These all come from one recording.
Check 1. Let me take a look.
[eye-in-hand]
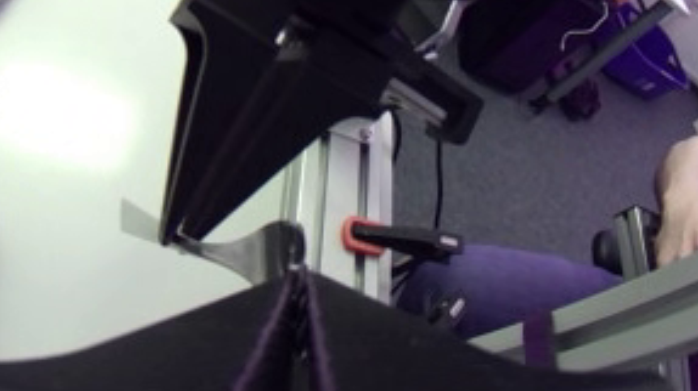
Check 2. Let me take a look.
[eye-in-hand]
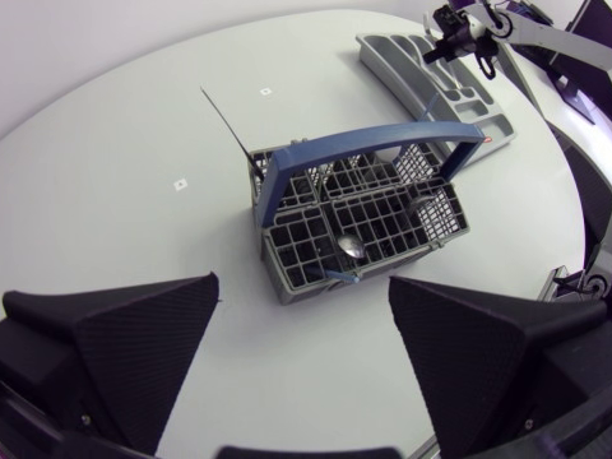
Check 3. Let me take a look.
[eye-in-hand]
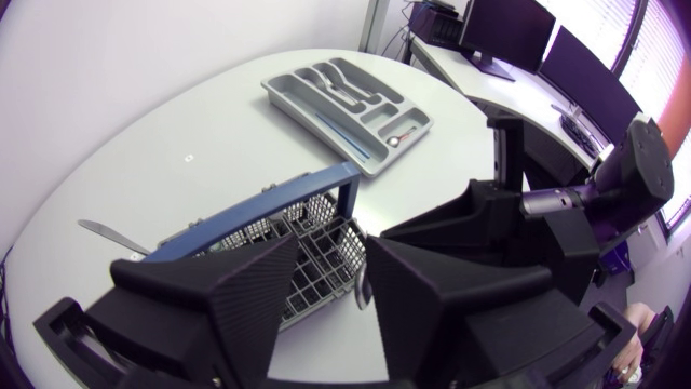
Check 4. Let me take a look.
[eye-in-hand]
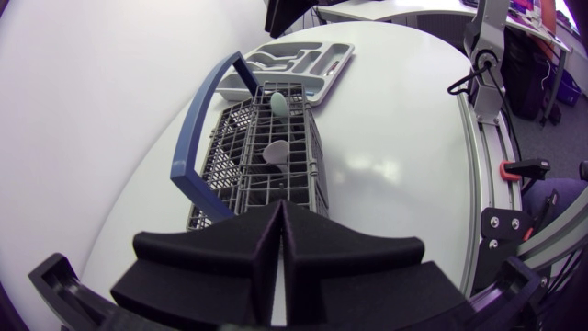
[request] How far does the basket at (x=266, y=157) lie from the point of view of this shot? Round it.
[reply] 22 cm
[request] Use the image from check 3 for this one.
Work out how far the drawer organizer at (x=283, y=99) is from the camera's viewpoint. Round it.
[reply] 52 cm
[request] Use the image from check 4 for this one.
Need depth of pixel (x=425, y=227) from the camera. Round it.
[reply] 22 cm
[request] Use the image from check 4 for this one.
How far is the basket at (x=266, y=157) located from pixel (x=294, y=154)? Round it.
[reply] 3 cm
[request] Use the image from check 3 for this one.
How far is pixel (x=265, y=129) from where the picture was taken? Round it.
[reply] 53 cm
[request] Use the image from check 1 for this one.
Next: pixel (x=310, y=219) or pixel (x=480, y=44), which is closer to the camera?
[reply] pixel (x=310, y=219)
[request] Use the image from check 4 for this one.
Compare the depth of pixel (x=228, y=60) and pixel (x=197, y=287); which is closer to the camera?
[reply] pixel (x=197, y=287)
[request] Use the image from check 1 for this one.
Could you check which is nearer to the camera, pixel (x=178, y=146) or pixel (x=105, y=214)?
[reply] pixel (x=178, y=146)
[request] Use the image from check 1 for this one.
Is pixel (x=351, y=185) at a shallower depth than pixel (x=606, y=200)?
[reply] yes
